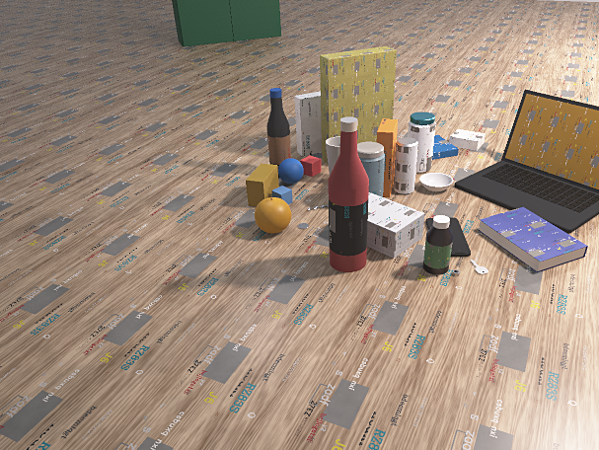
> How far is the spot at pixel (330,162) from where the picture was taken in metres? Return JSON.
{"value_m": 1.35}
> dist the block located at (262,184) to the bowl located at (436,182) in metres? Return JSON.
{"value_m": 0.46}
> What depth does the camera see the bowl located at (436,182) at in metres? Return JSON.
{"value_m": 1.35}
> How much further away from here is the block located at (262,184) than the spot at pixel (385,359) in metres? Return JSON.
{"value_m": 0.42}
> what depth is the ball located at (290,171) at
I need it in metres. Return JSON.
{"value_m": 1.35}
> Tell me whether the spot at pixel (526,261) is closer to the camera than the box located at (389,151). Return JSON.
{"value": true}
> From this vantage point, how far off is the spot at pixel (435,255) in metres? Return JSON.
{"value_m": 0.99}
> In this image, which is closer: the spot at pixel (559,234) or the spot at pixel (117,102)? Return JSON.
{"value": "spot at pixel (559,234)"}
